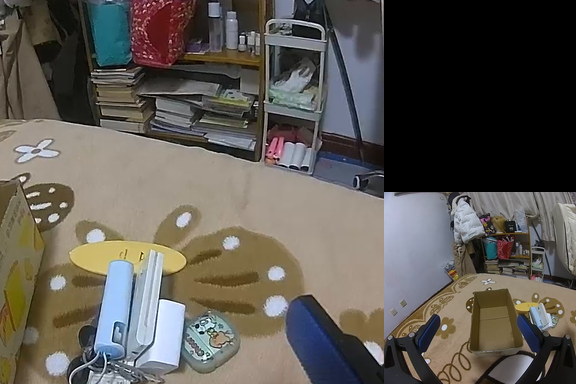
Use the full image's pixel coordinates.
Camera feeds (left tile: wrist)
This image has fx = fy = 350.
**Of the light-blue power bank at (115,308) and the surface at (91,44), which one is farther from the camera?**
The surface at (91,44) is further.

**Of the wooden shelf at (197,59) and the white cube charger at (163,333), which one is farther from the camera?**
The wooden shelf is further.

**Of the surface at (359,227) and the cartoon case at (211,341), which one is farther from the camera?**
The surface at (359,227) is further.

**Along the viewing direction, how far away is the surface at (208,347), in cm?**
30.3 centimetres.

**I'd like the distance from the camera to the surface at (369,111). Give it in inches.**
Somewhere near 50.0 inches.

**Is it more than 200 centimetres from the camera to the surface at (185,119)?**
No.

